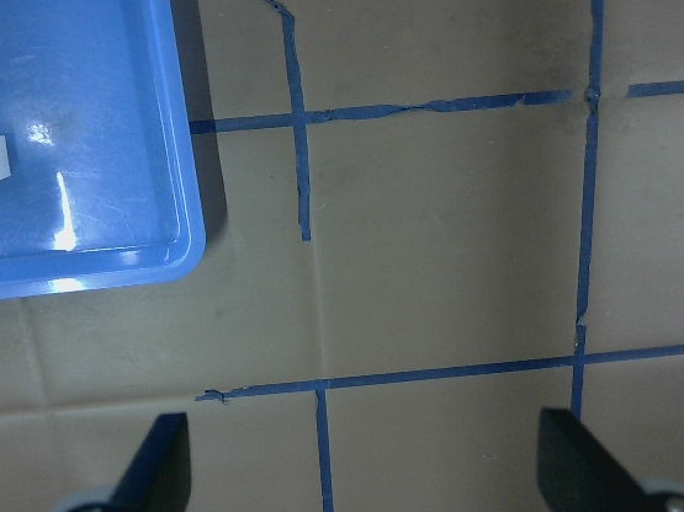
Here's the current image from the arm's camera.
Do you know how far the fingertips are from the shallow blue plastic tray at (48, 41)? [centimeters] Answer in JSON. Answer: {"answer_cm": 39.3}
